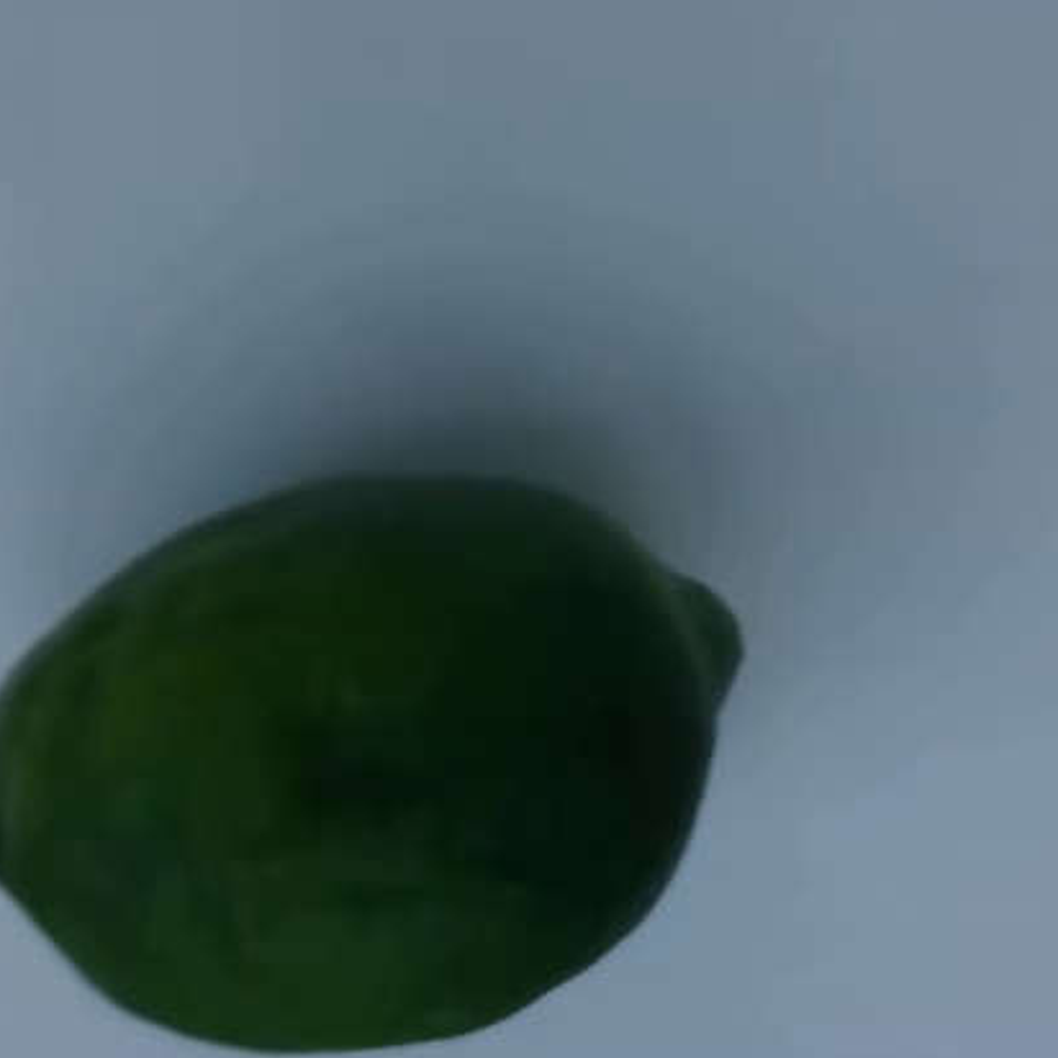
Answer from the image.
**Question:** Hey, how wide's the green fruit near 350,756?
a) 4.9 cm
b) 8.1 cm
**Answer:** b

